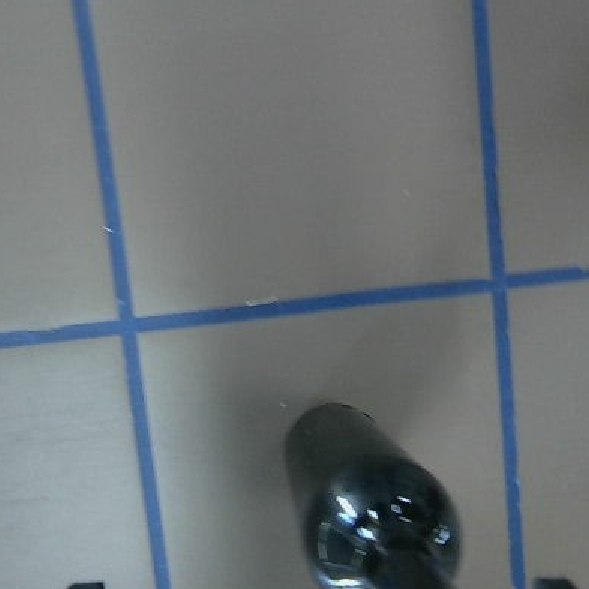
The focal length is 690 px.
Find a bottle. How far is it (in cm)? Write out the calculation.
Position in the image: (378, 517)
Edge pixels: (313, 573), (459, 532)
Size in the image = √((459 - 313)² + (573 - 532)²) = 152 px
Real size ≈ 6.7 cm
Depth = focal length · real size / size in the image = 690 · 6.7 / 152 = 30.4 cm
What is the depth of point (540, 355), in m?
0.46
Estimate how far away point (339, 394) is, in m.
0.46
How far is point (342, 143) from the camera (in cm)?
43.6
